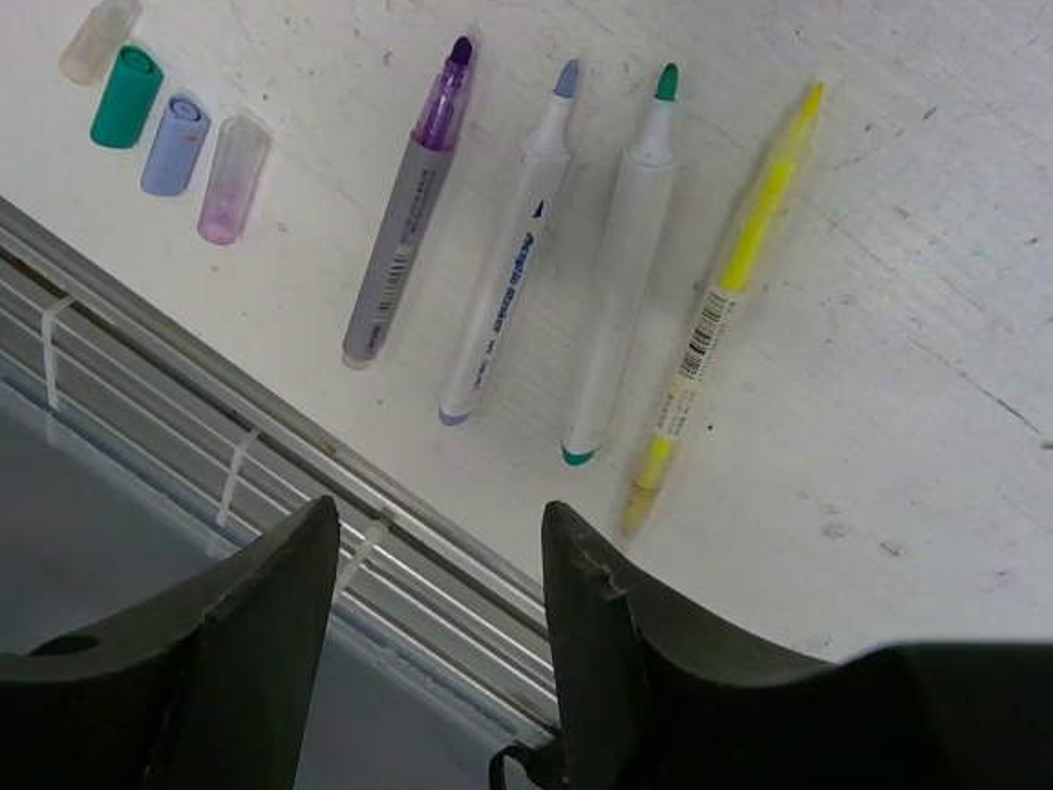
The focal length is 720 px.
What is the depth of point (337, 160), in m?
0.200
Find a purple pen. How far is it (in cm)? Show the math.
Location: (428, 150)
Edges: (389, 196), (433, 210)
Apparent size = √((433 - 389)² + (210 - 196)²) = 46 px
Real size ≈ 1.2 cm
Distance from the camera = focal length · real size / apparent size = 720 · 1.2 / 46 = 18.8 cm
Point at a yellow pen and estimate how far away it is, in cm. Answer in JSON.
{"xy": [726, 293], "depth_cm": 16.9}
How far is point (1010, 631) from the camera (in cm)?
20.3
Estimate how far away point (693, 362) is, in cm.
18.3
